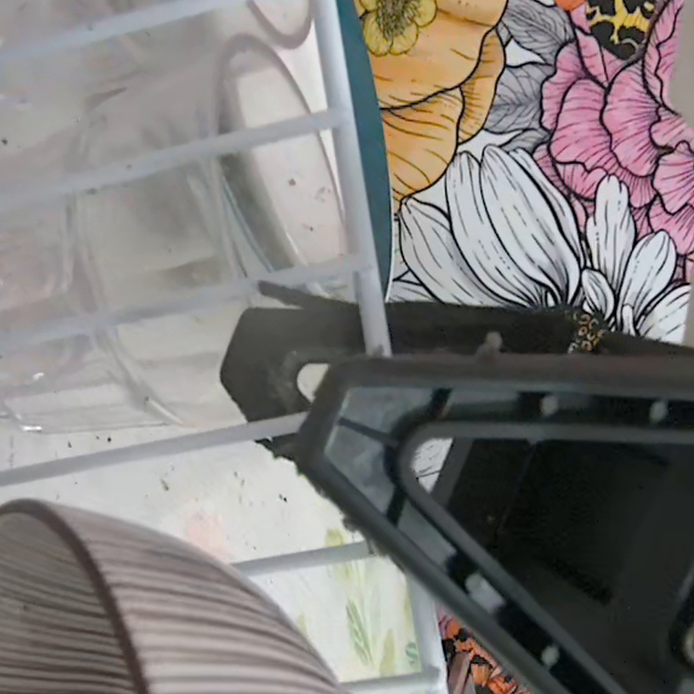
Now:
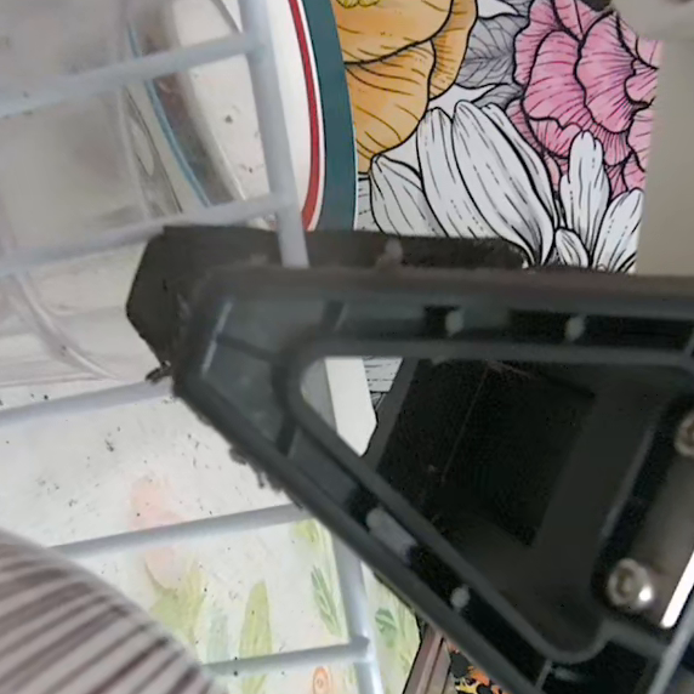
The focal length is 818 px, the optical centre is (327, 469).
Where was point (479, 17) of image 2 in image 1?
[507, 65]
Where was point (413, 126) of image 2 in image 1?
[441, 169]
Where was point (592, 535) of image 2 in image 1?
[669, 597]
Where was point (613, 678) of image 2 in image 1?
out of view
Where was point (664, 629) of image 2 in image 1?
out of view
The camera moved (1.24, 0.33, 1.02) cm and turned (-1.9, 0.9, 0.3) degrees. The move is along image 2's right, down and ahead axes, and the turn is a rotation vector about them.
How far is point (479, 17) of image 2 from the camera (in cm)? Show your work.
Same point in image 1: (507, 65)
Lens distortion: small, but non-square pixels can throw off triangulation
Estimated depth ≈ 57.2 cm
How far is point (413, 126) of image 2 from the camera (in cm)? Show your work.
Same point in image 1: (441, 169)
Lens distortion: small, but non-square pixels can throw off triangulation
Estimated depth ≈ 60.6 cm
